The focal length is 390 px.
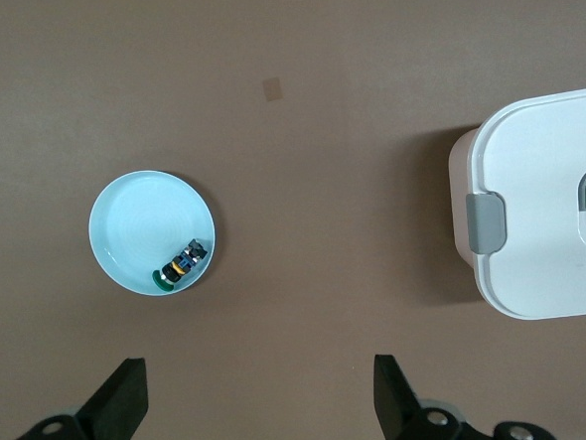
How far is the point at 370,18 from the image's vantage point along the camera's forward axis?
20.22 inches

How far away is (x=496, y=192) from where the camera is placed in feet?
1.293

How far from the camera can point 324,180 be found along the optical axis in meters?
0.552

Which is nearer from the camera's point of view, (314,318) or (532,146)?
(532,146)

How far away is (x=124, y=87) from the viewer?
535 mm

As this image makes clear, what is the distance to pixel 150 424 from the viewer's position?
2.054 feet

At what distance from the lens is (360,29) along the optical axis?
1.694 ft

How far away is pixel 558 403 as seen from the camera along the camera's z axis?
60.3 cm

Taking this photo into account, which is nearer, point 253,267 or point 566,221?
point 566,221

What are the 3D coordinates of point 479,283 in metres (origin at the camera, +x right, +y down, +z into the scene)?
(0.201, 0.069, 0.416)

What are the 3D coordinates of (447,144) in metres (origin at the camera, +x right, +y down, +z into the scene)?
(0.216, -0.106, 0.540)

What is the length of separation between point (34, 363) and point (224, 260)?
1.186 ft

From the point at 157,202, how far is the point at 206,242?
0.304 feet

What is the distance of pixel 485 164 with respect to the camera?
389 mm

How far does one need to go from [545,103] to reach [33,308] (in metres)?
0.739

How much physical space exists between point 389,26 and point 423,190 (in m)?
0.228

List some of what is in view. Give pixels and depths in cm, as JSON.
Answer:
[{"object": "white lidded box", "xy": [546, 153], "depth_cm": 38.7}, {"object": "light blue plate", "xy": [130, 223], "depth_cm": 56.6}]

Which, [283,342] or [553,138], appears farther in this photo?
[283,342]
